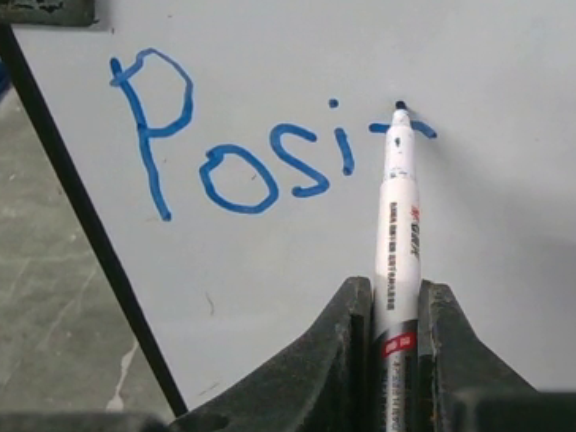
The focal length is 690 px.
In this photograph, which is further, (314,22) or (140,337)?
(140,337)

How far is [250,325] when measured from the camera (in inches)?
9.82

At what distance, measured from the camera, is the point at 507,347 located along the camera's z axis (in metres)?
0.243

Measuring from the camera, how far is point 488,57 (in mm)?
180

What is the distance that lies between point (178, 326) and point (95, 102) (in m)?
0.088

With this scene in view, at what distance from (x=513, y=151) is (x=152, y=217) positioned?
113 millimetres

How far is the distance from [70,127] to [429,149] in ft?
0.337

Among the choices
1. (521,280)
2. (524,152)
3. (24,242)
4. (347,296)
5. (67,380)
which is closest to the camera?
(347,296)

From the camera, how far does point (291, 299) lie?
240mm

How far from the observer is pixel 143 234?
9.08 inches

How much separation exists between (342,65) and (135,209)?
8.1 centimetres

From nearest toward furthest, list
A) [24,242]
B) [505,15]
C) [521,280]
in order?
[505,15]
[521,280]
[24,242]

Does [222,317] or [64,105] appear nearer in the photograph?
[64,105]

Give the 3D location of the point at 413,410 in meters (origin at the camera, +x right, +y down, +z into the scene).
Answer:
(0.022, 0.033, 0.116)

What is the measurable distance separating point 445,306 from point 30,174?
29.5cm

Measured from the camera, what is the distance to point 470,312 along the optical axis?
23.5 centimetres

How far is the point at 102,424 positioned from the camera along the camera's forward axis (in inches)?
1.53

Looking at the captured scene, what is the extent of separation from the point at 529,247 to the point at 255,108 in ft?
0.321

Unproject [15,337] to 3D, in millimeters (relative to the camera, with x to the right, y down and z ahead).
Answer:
(-124, 57, 352)

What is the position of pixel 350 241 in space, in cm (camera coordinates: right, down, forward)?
(2.1, 0.8, 22.2)

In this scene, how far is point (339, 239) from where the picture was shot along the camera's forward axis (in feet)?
0.729

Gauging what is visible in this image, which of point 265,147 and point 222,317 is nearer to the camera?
point 265,147

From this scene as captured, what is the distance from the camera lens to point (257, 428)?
0.077m
